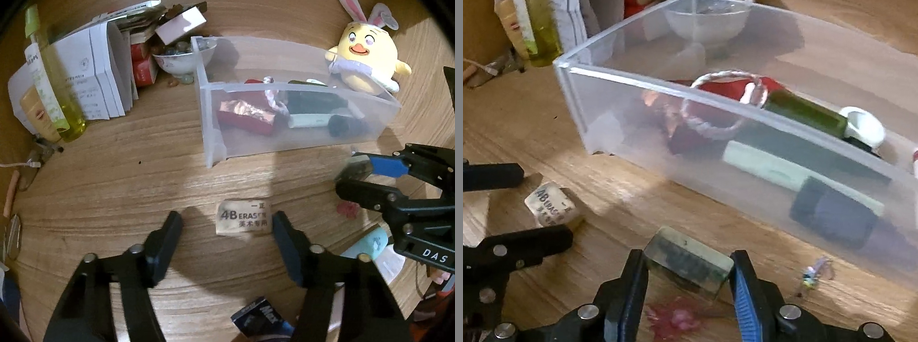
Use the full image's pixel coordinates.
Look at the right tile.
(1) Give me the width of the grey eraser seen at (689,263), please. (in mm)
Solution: Just about 19 millimeters.
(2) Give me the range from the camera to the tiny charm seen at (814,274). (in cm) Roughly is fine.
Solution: That's 14 centimeters.
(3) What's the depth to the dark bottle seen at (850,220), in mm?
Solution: I'd say 117 millimeters.
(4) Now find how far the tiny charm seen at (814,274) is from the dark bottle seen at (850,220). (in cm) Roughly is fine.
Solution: Somewhere around 4 centimeters.
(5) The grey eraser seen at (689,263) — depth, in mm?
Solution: Depth: 108 millimeters.
